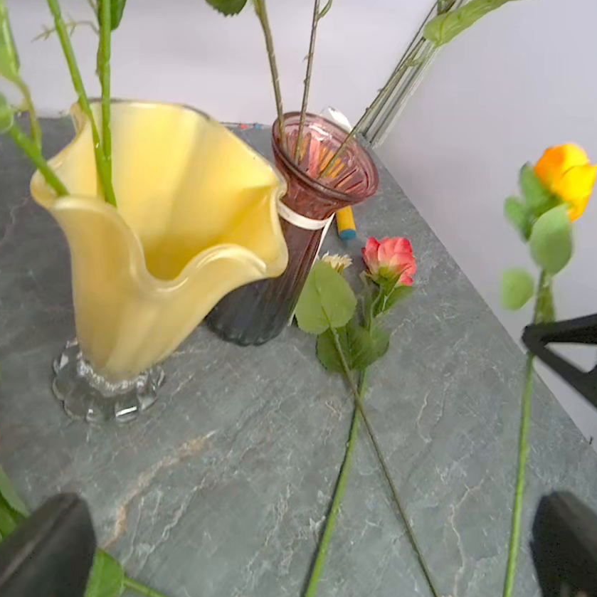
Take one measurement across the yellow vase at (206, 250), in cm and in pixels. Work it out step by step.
True size ≈ 12.3 cm
Edges: (72, 266), (284, 241)
Apparent size = √((284 - 72)² + (266 - 241)²) = 213 px
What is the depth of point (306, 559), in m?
0.400
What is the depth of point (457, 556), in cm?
46.5
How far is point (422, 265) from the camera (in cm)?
74.9
